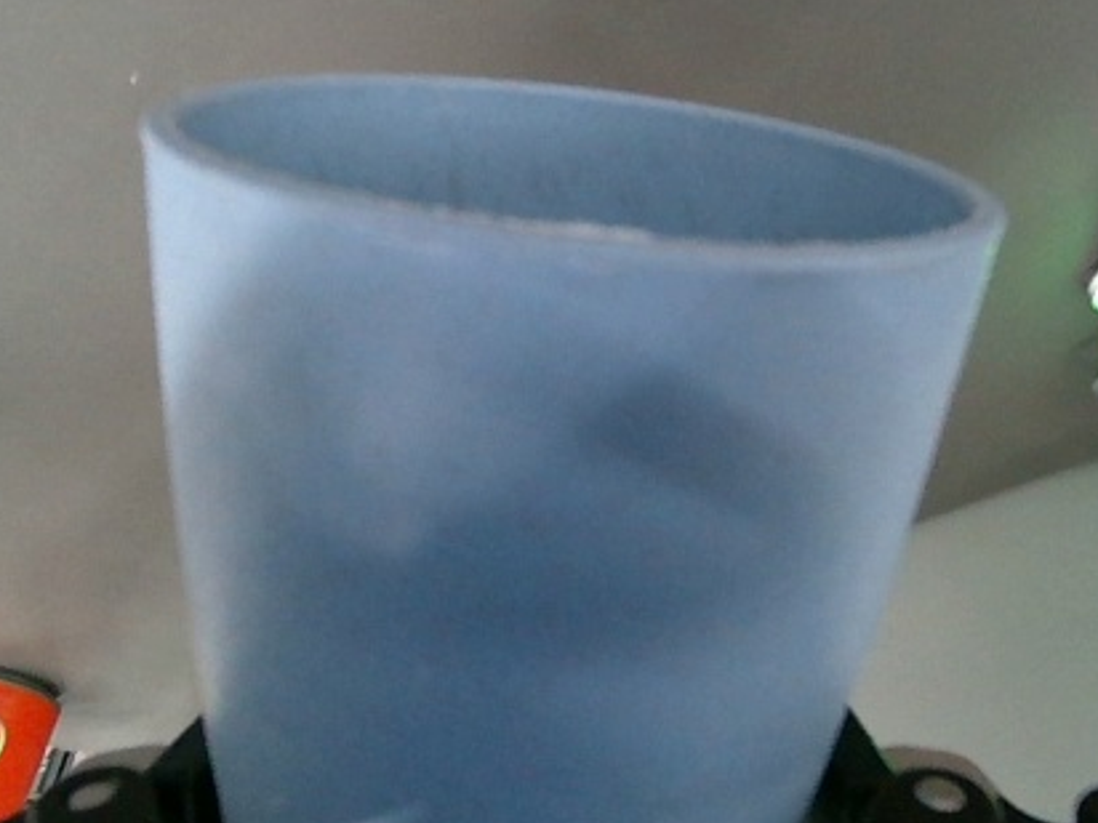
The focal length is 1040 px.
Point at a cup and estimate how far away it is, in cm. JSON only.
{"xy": [552, 534], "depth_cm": 8.2}
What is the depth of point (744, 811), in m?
0.103
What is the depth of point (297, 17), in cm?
51.7
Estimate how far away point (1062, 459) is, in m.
0.790
